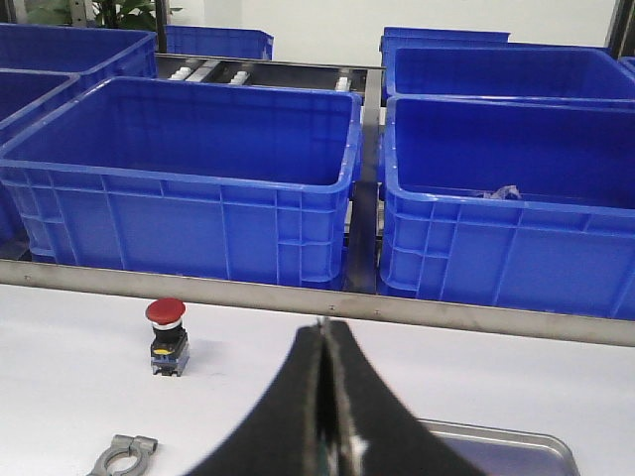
Query: Pixel (x=200, y=197) is how far from the camera? [cm]
Result: 55.8 centimetres
Query: For pixel (x=230, y=150) and pixel (x=605, y=360), which is farther from the camera?
Result: pixel (x=230, y=150)
Query: Give me the range from the camera to pixel (x=375, y=372). [cm]
Result: 8.8 centimetres
Query: Where along the depth axis is pixel (x=188, y=230), counting from the camera? [cm]
Result: 59.1 centimetres
Query: I'd like the distance from the camera to pixel (x=265, y=41). [cm]
Result: 205.1 centimetres
